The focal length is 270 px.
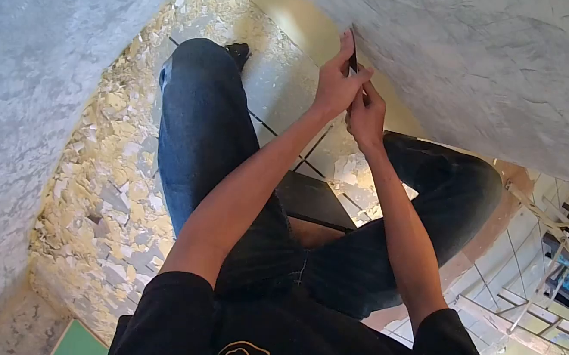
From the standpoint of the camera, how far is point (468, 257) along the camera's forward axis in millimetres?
1064

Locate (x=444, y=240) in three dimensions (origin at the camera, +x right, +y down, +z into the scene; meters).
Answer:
(0.303, 0.130, 0.433)

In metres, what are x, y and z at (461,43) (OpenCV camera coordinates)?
(0.188, -0.140, 0.209)

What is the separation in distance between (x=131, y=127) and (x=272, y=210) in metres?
0.666

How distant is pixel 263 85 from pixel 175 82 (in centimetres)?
54.7

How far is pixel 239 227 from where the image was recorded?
335 millimetres

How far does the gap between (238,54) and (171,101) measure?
555mm

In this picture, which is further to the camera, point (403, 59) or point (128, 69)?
point (128, 69)

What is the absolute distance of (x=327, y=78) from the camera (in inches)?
15.02

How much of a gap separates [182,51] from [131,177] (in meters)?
0.746

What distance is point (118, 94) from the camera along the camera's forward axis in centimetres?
74.6

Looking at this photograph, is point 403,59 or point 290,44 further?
point 290,44

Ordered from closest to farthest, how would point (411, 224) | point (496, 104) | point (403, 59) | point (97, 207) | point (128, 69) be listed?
point (496, 104) < point (403, 59) < point (411, 224) < point (128, 69) < point (97, 207)

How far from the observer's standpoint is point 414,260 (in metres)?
0.362

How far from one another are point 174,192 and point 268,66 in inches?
23.13

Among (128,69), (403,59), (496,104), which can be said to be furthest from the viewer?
(128,69)

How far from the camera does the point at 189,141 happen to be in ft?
1.012

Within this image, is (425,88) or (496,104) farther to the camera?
(425,88)

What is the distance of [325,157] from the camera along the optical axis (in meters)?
0.889

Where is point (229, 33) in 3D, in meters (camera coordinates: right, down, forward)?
(-0.187, -0.458, 0.750)

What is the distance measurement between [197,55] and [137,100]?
646 millimetres

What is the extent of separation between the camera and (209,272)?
0.932 feet

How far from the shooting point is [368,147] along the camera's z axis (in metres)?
0.409
